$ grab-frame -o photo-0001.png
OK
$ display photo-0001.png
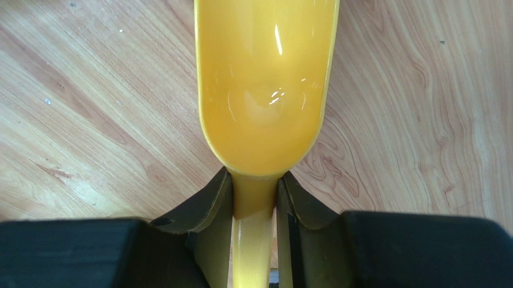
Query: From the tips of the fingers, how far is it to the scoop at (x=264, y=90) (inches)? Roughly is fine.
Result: 2 inches.
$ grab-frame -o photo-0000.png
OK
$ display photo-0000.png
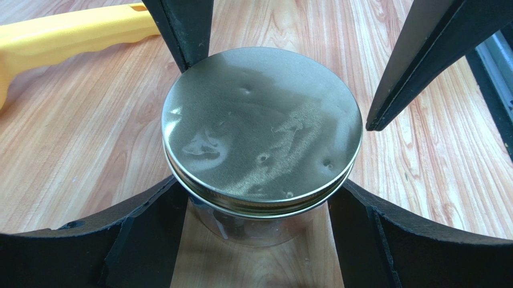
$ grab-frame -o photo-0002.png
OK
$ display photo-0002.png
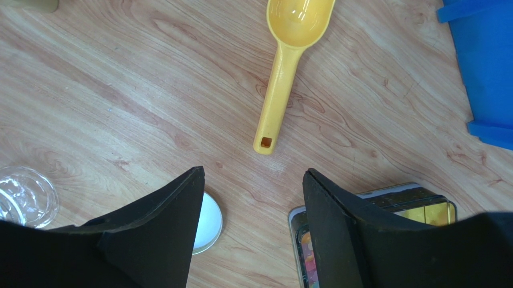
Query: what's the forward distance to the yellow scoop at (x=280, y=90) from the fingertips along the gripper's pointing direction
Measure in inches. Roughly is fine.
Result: 5 inches.
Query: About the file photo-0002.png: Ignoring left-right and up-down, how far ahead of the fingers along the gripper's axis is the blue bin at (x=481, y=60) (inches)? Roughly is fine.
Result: 6 inches.
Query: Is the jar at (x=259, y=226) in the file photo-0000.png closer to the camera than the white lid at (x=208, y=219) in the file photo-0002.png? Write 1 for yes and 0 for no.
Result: 1
